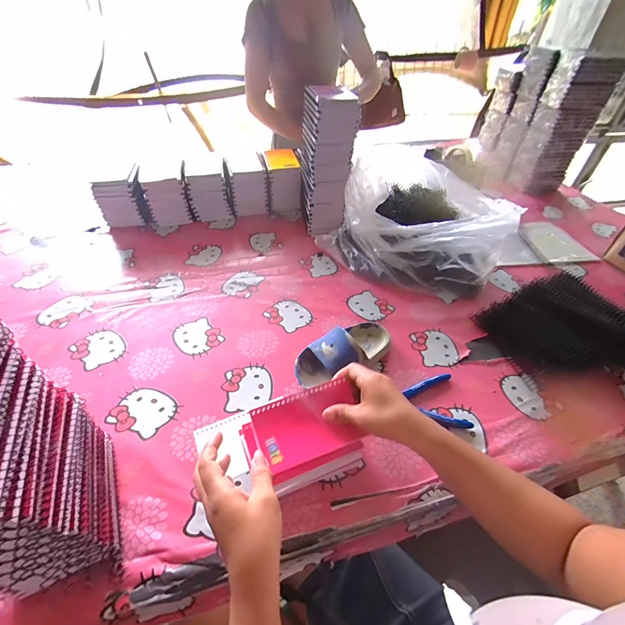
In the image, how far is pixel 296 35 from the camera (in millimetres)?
1217

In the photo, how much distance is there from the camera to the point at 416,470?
41.7 centimetres

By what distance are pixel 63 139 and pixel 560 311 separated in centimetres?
204.6

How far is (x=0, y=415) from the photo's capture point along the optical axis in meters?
0.235

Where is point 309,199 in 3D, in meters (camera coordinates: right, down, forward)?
(-0.006, -0.261, 0.755)

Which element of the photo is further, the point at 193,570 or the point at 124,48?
the point at 124,48

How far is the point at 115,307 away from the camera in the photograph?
609 millimetres

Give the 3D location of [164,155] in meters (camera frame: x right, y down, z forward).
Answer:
(-0.774, -0.822, 1.714)

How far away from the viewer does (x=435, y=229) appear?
2.107 ft

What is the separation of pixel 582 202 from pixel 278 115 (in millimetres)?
1094

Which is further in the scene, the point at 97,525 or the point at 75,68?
the point at 75,68

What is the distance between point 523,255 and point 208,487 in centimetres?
84.4

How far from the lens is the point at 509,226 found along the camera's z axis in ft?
2.159

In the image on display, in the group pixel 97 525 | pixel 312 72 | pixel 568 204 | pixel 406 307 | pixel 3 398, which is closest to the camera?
pixel 3 398

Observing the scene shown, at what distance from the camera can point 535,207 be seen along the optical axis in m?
0.963

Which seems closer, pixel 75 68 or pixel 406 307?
pixel 406 307

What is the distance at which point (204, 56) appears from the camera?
143.3 cm

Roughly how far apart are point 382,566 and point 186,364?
1.365 ft

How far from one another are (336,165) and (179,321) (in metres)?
0.466

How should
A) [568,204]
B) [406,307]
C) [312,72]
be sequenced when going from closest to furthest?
[406,307]
[568,204]
[312,72]

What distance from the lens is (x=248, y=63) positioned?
3.946 feet

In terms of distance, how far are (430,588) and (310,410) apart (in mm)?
300

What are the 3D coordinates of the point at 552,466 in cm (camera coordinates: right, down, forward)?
(31.5, 20.2, 42.9)
